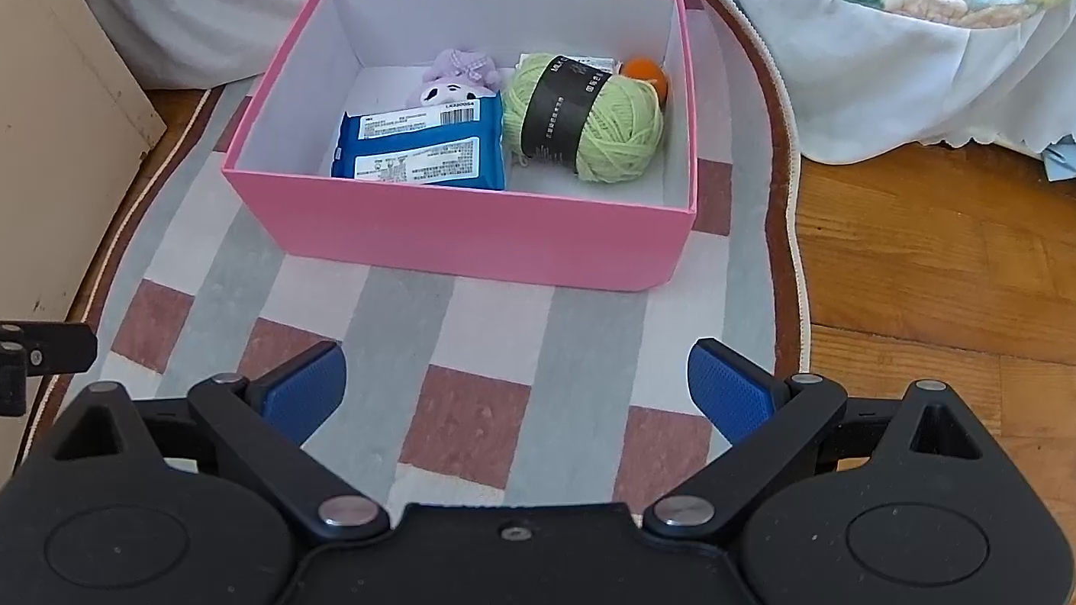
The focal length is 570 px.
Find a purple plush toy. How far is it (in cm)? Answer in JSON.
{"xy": [457, 76], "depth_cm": 44.6}
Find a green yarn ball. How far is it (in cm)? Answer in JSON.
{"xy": [623, 132], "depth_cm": 36.8}
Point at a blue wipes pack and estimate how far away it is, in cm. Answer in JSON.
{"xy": [452, 142], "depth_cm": 38.1}
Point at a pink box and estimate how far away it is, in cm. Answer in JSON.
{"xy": [364, 39], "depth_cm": 47.9}
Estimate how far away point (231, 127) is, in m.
0.49
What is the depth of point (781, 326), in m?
0.36
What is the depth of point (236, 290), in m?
0.40
